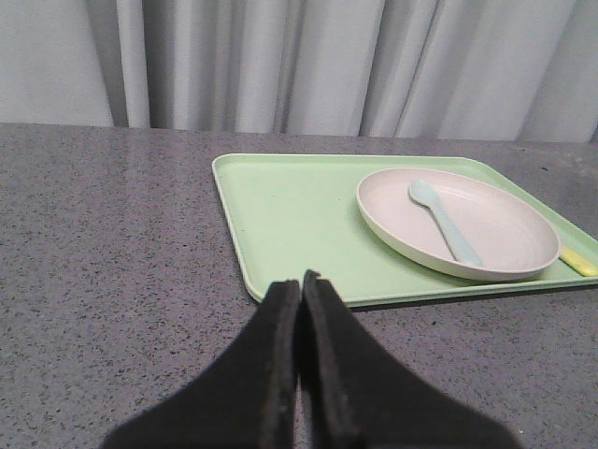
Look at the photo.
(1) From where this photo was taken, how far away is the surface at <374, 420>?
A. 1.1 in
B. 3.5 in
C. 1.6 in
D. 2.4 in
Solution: D. 2.4 in
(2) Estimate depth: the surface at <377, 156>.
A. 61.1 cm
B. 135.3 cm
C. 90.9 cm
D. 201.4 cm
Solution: A. 61.1 cm
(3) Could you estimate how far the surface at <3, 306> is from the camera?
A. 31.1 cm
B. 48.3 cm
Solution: A. 31.1 cm
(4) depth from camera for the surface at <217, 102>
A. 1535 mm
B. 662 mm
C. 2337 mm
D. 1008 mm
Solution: B. 662 mm
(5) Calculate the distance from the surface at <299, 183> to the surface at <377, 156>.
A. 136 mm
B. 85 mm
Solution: A. 136 mm
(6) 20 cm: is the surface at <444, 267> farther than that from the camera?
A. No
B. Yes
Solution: B. Yes
